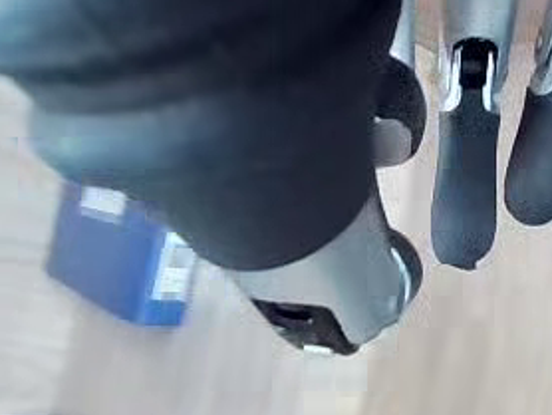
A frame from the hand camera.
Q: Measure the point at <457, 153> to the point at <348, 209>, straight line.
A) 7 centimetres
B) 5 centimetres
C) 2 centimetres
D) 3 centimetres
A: A
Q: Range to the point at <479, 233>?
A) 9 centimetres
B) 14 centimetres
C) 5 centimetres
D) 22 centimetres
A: B
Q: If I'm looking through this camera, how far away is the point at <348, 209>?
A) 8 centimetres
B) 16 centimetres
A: A
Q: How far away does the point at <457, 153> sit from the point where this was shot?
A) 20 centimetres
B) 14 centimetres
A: B
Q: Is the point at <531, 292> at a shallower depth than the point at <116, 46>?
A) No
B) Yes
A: A
